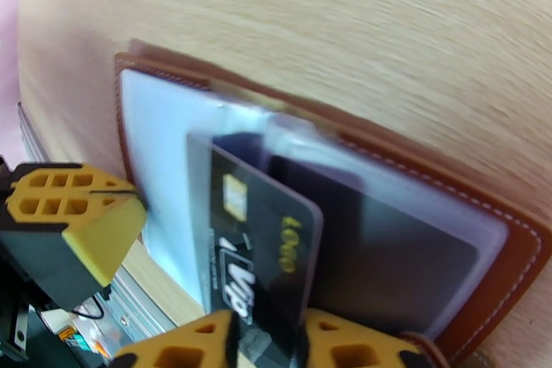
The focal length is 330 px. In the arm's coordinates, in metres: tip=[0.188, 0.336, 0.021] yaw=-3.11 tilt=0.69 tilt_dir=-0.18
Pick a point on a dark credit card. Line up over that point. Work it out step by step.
Dark credit card: at (266, 228)
Spot straight below the gripper: (273, 322)
Error right in the picture ≈ -0.001 m
Error up in the picture ≈ 0.035 m
Picture right, in the arm's axes = (cos(yaw), sin(yaw)) = (cos(-3.11), sin(-3.11)) = (-1.000, -0.032)
Picture up, in the arm's axes = (-sin(yaw), cos(yaw)) = (0.032, -1.000)
Move = error right × picture right + error up × picture up = -0.001 × (-1.000, -0.032) + 0.035 × (0.032, -1.000) = (0.002, -0.035) m
Target = tip + move = (0.188, 0.336) + (0.002, -0.035) = (0.190, 0.301) m
Distance to move = √(0.002² + (-0.035)²) = 0.035 m
Lined up before moving (within 0.02 m)? 0.035 ≥ 0.02, so no
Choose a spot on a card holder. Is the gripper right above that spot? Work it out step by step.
Card holder: at (525, 252)
Spot straight below the gripper: (273, 322)
Error right in the picture ≈ 0.060 m
Error up in the picture ≈ 0.039 m
Picture right, in the arm's axes = (cos(yaw), sin(yaw)) = (cos(-3.11), sin(-3.11)) = (-1.000, -0.032)
Picture up, in the arm's axes = (-sin(yaw), cos(yaw)) = (0.032, -1.000)
Move = error right × picture right + error up × picture up = 0.060 × (-1.000, -0.032) + 0.039 × (0.032, -1.000) = (-0.059, -0.041) m
Target = tip + move = (0.188, 0.336) + (-0.059, -0.041) = (0.129, 0.295) m
Distance to move = √((-0.059)² + (-0.041)²) = 0.072 m
Lined up (within 0.02 m)? 0.072 ≥ 0.02, so no
